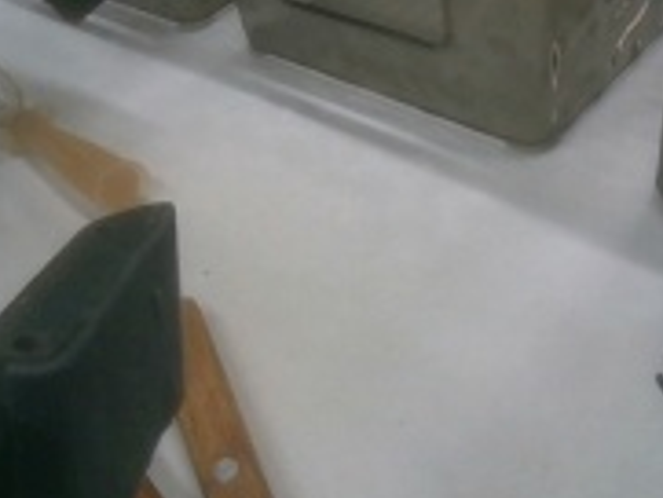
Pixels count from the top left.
viewer distance to the knives at <221, 485>: 0.18 metres
depth of the spot at pixel <613, 371>: 0.20 metres
nearer to lens (the spot at pixel <272, 93> / the spot at pixel <580, 261>): the spot at pixel <580, 261>
measured depth of the spot at pixel <412, 433>: 0.20 metres
camera-to-spot at pixel <276, 199> distance: 0.27 metres
range to the spot at pixel <419, 243>: 0.24 metres
